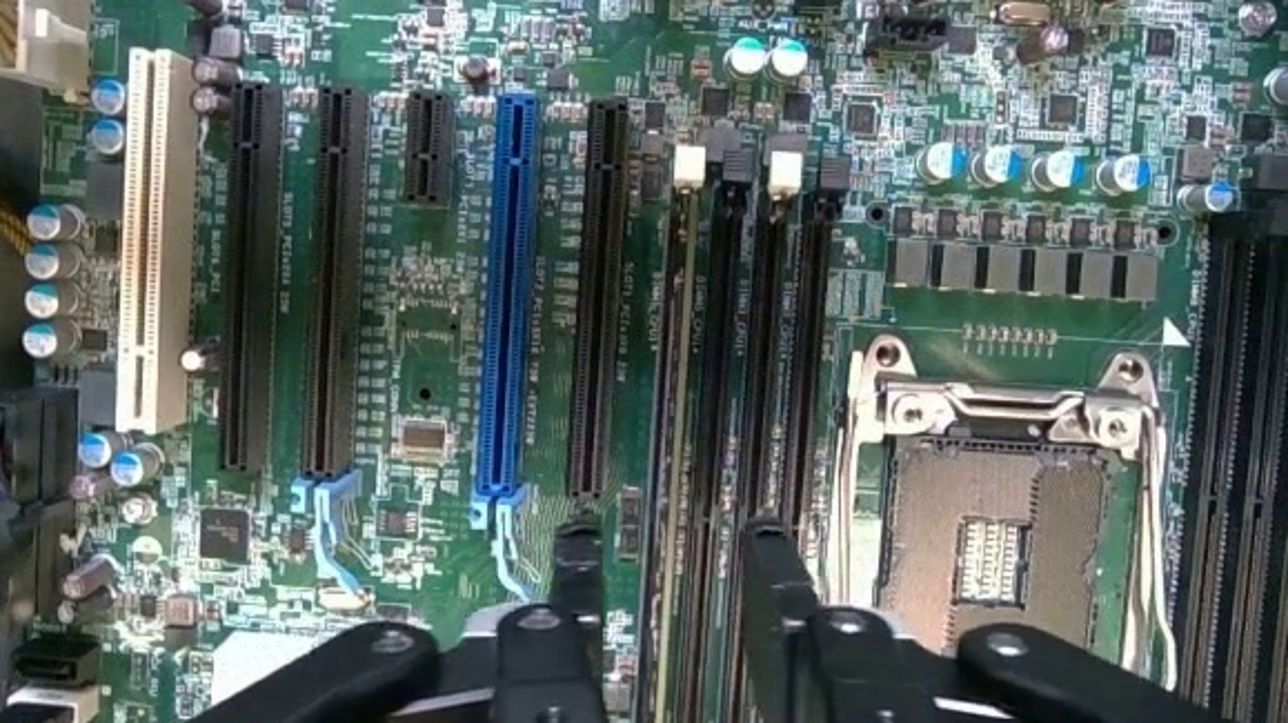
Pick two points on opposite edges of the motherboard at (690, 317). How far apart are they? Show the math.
Physical span ≈ 26.8 cm
Opposite edges: (41, 283), (1194, 344)
Span in pixels = sqrt((1194 - 41)^2 + (344 - 283)^2) = 1155 px
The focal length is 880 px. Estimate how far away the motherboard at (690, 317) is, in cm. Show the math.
Distance from the camera = focal length * physical span / span in pixels = 880 * 26.8 / 1155 = 20.4 cm
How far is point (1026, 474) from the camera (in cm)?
20.2
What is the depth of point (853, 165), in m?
0.202
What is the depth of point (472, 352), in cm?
20.7
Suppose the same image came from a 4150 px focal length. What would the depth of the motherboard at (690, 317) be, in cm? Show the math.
Distance from the camera = focal length * physical span / span in pixels = 4150 * 26.8 / 1155 = 96.3 cm
